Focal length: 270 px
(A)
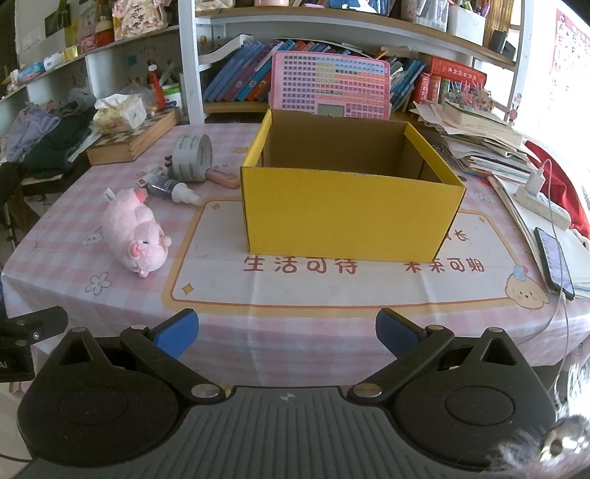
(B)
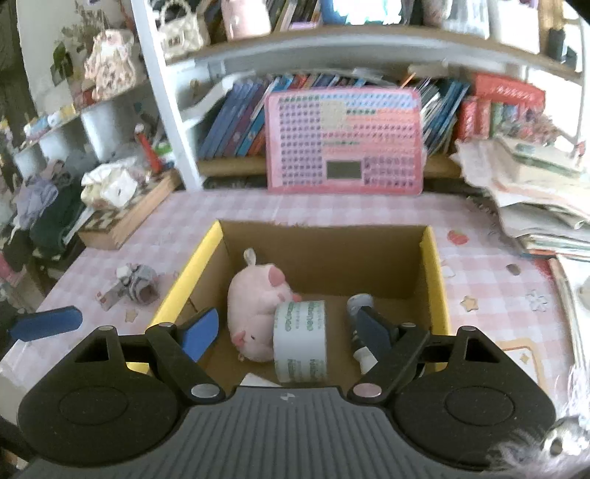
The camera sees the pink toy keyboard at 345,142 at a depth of 45.0cm.
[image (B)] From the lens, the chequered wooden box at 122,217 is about 49.7cm away.
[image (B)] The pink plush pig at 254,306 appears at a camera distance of 25.4cm.
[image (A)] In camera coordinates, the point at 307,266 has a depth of 30.1cm.
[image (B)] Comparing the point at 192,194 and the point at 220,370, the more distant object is the point at 192,194.
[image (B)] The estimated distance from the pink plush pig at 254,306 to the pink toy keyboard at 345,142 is 33.8cm.
